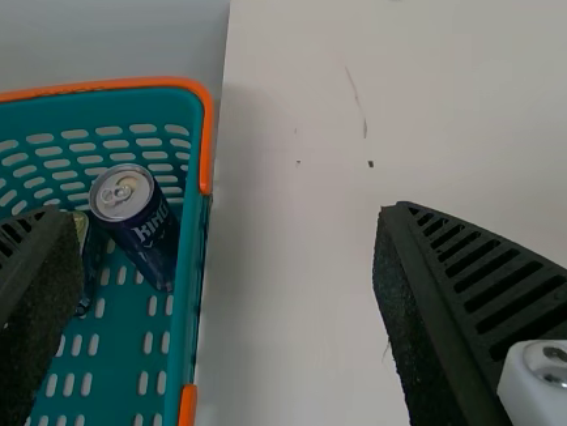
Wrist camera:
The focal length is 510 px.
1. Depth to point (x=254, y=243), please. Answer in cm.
Somewhere near 38.7 cm.
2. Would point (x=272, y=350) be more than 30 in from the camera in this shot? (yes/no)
no
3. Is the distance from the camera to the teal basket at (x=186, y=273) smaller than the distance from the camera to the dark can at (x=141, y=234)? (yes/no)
yes
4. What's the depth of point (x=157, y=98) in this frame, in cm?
I'd say 42.3 cm.
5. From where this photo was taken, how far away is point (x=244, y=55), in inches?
19.0 in from the camera.
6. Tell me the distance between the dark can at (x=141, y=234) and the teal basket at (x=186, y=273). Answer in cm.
About 11.6 cm.
